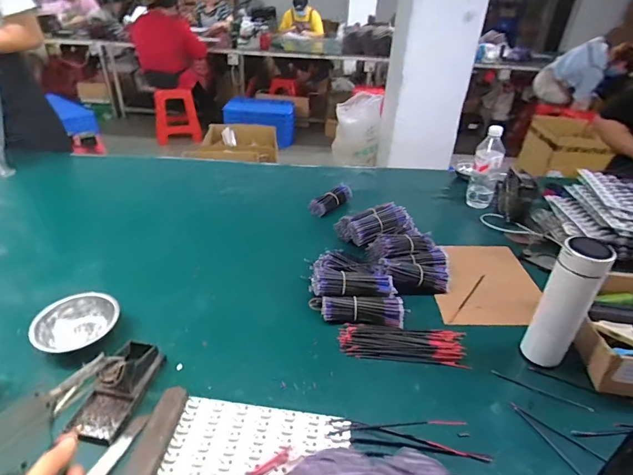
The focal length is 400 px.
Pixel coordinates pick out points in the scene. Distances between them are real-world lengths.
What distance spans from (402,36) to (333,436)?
6.352 ft

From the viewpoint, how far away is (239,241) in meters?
1.242

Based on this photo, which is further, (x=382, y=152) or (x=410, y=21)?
(x=382, y=152)

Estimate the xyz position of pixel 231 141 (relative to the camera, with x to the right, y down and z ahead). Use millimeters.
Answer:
(-452, -513, 2120)

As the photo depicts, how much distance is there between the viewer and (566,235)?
3.085ft

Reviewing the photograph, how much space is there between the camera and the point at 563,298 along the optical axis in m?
0.687

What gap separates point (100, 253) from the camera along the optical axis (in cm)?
132.3

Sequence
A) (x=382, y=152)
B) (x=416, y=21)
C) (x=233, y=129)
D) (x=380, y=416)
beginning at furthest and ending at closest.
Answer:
(x=382, y=152) → (x=233, y=129) → (x=416, y=21) → (x=380, y=416)

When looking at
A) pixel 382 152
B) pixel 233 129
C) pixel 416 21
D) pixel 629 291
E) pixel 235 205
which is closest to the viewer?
pixel 629 291

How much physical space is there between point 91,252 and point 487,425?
125.9 centimetres

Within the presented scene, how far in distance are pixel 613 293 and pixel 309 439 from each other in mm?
628

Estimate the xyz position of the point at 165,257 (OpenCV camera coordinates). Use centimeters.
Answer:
(-49.9, 6.7, 131.4)

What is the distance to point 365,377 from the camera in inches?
25.08

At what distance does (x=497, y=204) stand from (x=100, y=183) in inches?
47.75

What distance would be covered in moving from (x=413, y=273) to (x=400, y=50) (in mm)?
1640

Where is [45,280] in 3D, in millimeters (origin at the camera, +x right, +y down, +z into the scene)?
(-877, 139, 1289)

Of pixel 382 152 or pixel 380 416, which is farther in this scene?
pixel 382 152

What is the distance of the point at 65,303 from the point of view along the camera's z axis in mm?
677

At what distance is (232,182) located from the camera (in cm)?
119.6

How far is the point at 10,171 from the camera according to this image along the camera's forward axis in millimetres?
1121

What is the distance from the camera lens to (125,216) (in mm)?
1302

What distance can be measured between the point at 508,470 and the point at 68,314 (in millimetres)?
715

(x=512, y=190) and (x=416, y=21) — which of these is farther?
(x=416, y=21)
